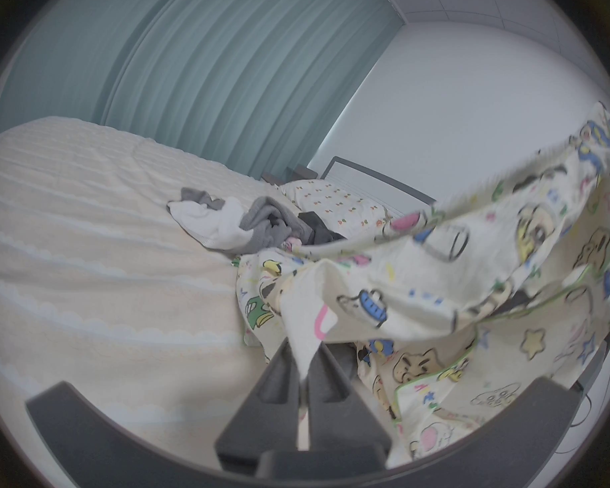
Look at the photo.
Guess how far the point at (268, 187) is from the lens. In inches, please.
41.2 in
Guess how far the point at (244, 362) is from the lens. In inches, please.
6.2 in
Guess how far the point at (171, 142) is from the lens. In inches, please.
34.9 in
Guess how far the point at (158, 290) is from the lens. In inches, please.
6.3 in
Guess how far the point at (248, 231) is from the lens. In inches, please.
10.7 in
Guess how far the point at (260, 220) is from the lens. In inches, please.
11.9 in
